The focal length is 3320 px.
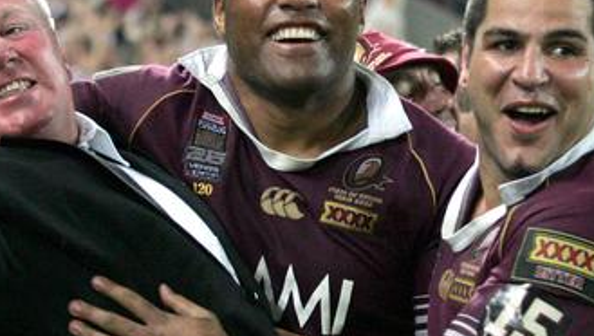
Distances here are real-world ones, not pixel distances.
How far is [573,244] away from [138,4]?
2664cm

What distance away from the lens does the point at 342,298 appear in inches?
314

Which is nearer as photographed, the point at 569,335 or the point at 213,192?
the point at 569,335

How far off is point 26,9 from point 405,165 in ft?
4.15

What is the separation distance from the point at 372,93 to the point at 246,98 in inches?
13.3

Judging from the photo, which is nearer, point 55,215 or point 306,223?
point 55,215

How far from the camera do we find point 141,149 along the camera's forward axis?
26.8 feet

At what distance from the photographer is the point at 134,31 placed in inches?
1185

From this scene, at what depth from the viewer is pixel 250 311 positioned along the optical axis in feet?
23.6

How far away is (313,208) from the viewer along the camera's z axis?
810cm

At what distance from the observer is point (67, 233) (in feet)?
21.4

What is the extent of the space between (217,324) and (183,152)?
4.33 feet

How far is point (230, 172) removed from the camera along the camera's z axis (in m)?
8.16

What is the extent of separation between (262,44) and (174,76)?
426 millimetres

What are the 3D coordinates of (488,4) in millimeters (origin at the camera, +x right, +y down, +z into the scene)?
(416, -355, 7208)

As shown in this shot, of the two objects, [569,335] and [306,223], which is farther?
[306,223]

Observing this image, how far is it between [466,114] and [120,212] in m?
4.20

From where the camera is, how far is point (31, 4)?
294 inches

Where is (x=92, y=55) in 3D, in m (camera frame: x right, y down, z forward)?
(-1.64, -0.91, 26.76)

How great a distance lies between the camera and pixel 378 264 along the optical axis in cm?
809

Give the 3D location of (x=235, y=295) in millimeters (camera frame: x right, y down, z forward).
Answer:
(-132, 275, 7173)
